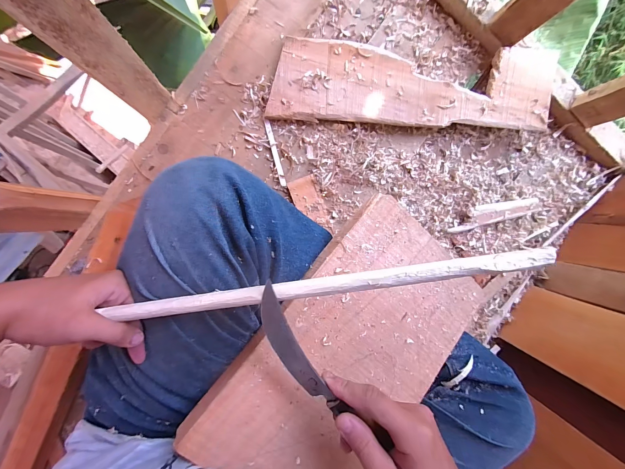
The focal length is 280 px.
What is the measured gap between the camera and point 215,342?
27.4cm

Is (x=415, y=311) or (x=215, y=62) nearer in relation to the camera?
(x=415, y=311)

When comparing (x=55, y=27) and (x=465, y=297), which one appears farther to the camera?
(x=465, y=297)

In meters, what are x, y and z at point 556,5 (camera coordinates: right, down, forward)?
(0.329, -0.309, 0.381)

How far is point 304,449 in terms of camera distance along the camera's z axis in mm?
285

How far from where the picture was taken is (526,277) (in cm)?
53.1

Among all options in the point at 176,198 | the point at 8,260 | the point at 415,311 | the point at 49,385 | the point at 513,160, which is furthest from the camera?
the point at 8,260

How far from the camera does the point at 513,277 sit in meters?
0.531

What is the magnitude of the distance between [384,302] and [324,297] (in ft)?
0.234

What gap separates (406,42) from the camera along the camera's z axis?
0.474 metres

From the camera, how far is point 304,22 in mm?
448

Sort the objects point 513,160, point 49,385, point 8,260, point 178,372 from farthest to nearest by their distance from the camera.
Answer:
point 8,260, point 513,160, point 49,385, point 178,372

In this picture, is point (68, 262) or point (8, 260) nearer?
point (68, 262)

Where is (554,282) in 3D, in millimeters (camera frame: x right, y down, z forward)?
(443, 88, 516)

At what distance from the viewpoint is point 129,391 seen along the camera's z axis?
0.961 ft

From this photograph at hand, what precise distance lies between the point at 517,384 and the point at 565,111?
46.2 centimetres

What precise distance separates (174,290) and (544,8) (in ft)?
1.934

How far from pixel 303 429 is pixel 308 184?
33.3 centimetres

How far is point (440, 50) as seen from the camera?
0.483 metres

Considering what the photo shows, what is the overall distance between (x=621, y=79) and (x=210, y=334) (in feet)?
2.189

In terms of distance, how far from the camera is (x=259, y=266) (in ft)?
0.855

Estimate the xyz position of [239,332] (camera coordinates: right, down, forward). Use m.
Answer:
(-0.071, 0.095, 0.274)

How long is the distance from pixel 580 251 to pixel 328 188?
1.664 ft
